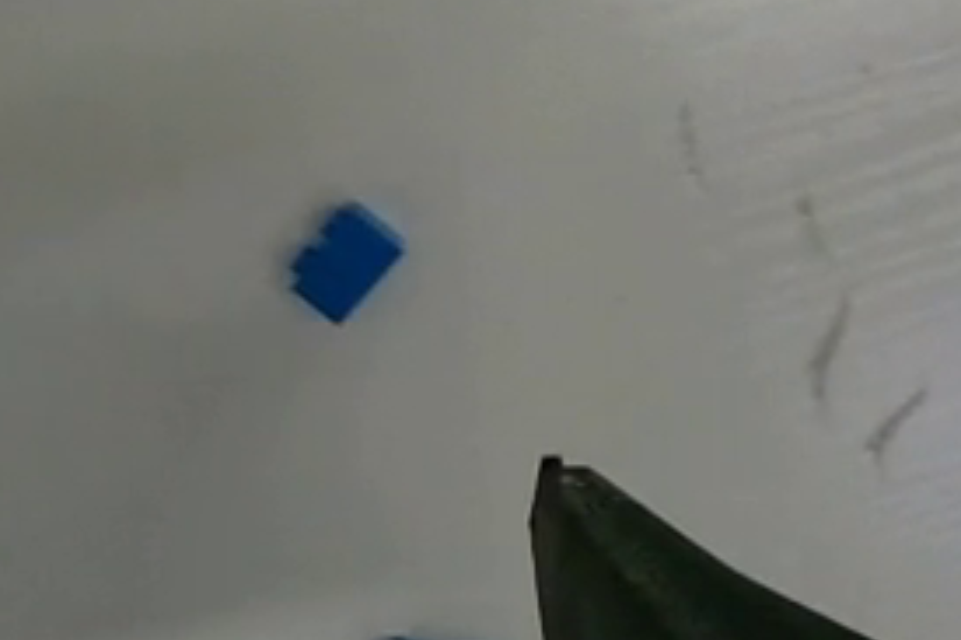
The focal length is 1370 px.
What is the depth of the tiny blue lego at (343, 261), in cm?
21.6
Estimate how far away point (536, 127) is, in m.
0.20
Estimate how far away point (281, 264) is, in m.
0.21
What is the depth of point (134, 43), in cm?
20.4
